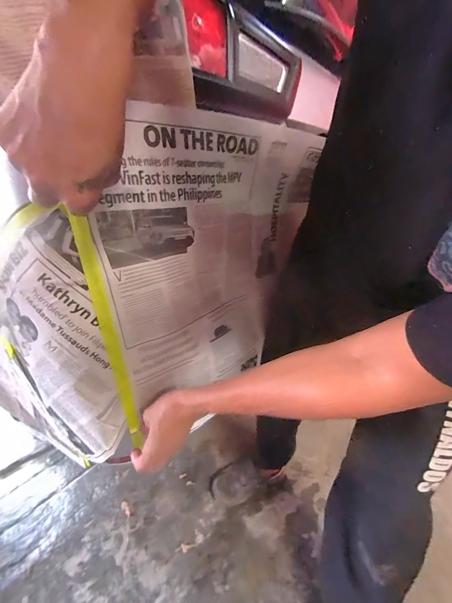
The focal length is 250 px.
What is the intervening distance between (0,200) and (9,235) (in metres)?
0.25

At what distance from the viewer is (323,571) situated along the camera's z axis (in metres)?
0.65

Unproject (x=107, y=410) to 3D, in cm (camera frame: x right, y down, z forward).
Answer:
(-18.5, 17.0, 39.4)

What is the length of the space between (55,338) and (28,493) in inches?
32.83

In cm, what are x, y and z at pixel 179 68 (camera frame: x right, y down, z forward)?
(-5.9, -29.6, 32.1)

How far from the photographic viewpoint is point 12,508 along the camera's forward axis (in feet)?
2.53

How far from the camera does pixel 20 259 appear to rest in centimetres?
31.7

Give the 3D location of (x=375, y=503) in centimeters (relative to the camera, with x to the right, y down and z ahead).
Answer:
(26.3, 35.3, 44.2)

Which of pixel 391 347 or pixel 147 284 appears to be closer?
pixel 391 347

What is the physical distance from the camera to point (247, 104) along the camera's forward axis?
414 mm

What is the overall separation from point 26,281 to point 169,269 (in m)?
0.19

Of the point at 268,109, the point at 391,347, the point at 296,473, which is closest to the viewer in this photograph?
the point at 391,347

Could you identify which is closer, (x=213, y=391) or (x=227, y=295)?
(x=213, y=391)

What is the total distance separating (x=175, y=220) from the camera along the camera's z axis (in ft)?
1.29

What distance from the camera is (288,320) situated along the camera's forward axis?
56.4 cm

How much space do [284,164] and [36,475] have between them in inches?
47.73

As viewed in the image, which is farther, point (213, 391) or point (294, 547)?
point (294, 547)

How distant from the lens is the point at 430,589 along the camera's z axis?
66.5 cm

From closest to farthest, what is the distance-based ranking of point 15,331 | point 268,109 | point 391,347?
point 391,347, point 15,331, point 268,109

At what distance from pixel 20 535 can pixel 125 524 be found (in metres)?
0.28

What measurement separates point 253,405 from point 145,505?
0.73m

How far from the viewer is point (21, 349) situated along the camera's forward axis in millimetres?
386

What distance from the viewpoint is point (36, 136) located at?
0.19m
